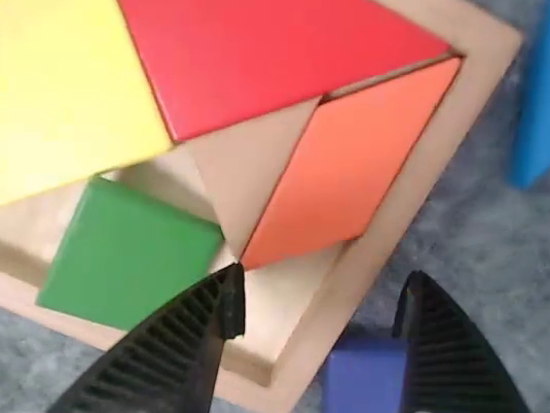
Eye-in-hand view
<question>Tell me the distance from the viewpoint to the red triangle seen at (x=252, y=31).</question>
<answer>0.107 metres</answer>
<question>Say the depth of the yellow triangle seen at (x=40, y=104).</question>
<answer>0.112 metres</answer>
<question>Range to the square wooden tray seen at (x=477, y=37)?</question>
<answer>0.110 metres</answer>
<question>please estimate depth for the surface at (x=36, y=331)</question>
<answer>0.142 metres</answer>
<question>Next, the distance between the green square seen at (x=121, y=260) and the square wooden tray seen at (x=477, y=37).</question>
<answer>0.103 metres</answer>
<question>Is the orange parallelogram seen at (x=354, y=156) less than 0.06 metres from the camera? True or false?</question>
<answer>False</answer>
